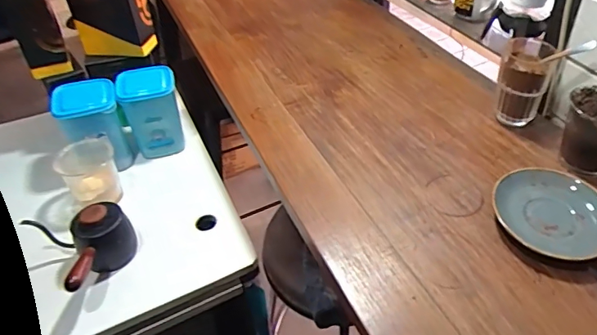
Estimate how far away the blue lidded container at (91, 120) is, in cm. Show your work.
Edges: (92, 79), (119, 171)
Real size: about 17.2 cm
Size in pixels = sqrt((119 - 92)^2 + (171 - 79)^2) = 96 px
Focal length: about 460 px
Depth = focal length * real size / size in pixels = 460 * 17.2 / 96 = 82.4 cm
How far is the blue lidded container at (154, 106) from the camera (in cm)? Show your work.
Edges: (141, 68), (156, 158)
Real size: about 17.4 cm
Size in pixels = sqrt((156 - 141)^2 + (158 - 68)^2) = 91 px
Depth = focal length * real size / size in pixels = 460 * 17.4 / 91 = 88.0 cm
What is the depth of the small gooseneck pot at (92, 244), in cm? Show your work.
Edges: (20, 222), (137, 249)
Real size: about 17.3 cm
Size in pixels = sqrt((137 - 20)^2 + (249 - 222)^2) = 120 px
Depth = focal length * real size / size in pixels = 460 * 17.3 / 120 = 66.3 cm
